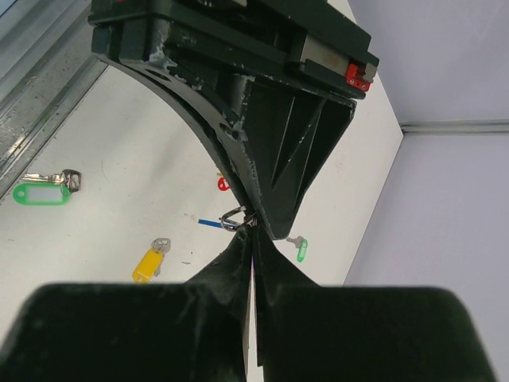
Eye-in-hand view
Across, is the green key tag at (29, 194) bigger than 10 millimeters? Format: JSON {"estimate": true}
